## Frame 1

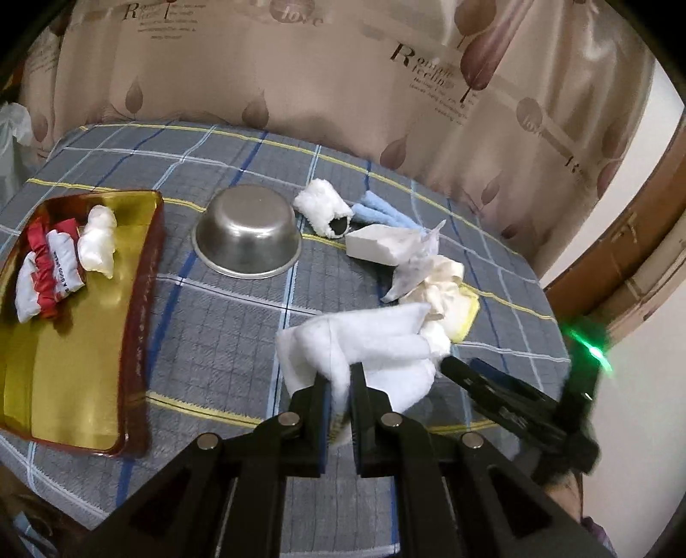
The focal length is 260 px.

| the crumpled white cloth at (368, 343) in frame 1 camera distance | 123 millimetres. |
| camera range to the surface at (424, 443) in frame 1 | 63 millimetres. |
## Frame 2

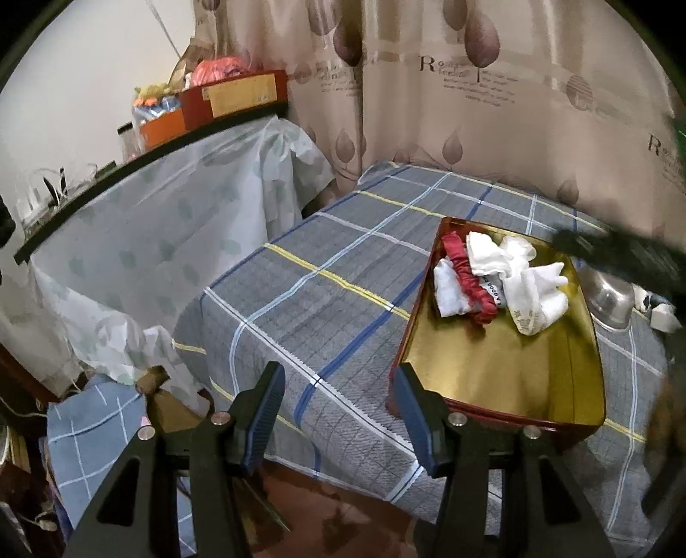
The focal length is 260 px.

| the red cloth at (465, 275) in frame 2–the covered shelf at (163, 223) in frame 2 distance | 694 millimetres. |
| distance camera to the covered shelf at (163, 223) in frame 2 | 566 millimetres. |
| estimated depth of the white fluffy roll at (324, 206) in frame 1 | 304 millimetres. |
